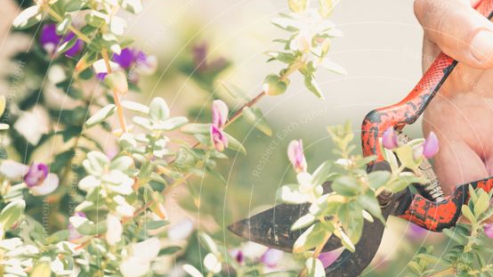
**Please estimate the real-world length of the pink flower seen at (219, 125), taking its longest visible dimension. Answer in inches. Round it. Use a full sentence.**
At its longest, the pink flower seen at (219, 125) measures roughly 1 in.

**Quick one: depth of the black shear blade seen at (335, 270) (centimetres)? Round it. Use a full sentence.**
The camera is separated from the black shear blade seen at (335, 270) by 53 cm.

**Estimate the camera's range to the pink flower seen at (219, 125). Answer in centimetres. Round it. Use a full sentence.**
From the lens, the pink flower seen at (219, 125) is about 52 cm away.

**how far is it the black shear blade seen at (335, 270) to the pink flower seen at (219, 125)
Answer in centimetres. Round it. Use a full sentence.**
Between the black shear blade seen at (335, 270) and the pink flower seen at (219, 125), the distance is 8 cm.

